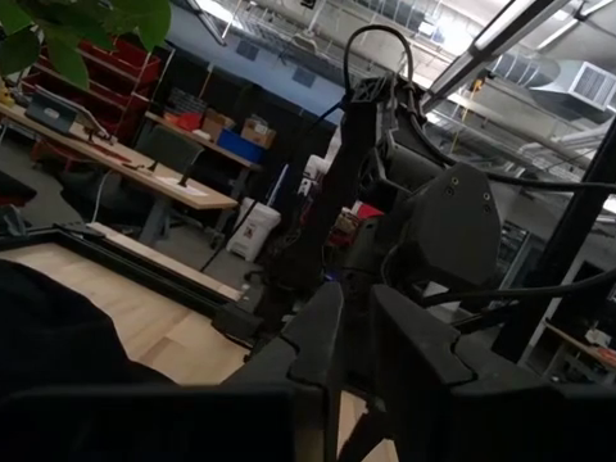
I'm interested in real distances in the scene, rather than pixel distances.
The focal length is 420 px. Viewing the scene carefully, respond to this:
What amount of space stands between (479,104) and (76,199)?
388.3cm

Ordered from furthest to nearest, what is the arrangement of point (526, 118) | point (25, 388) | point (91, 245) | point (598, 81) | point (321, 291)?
1. point (526, 118)
2. point (598, 81)
3. point (91, 245)
4. point (25, 388)
5. point (321, 291)

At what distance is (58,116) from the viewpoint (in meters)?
2.131

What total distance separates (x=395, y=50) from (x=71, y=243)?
3.990 metres

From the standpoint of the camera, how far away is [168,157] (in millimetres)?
2805

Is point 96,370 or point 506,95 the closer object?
point 96,370

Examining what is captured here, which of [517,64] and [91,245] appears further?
[517,64]

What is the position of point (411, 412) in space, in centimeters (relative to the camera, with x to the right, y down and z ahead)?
(1.9, 3.3, 7.5)

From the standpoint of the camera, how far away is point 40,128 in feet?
6.927

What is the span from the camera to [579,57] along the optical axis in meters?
3.495

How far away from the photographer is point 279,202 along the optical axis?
3.665 m

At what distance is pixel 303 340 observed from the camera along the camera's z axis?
73 millimetres

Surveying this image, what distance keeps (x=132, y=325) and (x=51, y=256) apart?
19.6cm

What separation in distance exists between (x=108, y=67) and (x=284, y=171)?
1.725 meters

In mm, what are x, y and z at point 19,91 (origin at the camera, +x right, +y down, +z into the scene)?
(-1595, -772, 2333)

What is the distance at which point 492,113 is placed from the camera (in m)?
4.359

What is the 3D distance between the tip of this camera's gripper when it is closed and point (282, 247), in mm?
516

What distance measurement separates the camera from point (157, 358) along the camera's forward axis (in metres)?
0.509

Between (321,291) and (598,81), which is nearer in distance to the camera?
(321,291)

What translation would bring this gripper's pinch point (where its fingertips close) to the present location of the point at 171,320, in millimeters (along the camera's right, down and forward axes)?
(-216, 113, 513)

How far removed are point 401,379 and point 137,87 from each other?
159.47 inches

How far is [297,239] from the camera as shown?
1.997 ft

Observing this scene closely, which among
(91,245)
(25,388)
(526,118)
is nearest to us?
(25,388)

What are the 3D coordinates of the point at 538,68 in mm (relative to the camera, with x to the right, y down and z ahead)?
(1934, -1362, 3411)

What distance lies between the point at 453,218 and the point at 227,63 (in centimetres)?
482.6

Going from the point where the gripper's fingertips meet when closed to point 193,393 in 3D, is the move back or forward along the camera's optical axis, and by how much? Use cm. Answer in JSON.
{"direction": "back", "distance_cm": 7.5}

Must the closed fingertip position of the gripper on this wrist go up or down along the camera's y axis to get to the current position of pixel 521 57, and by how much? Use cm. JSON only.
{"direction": "up", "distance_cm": 147.7}
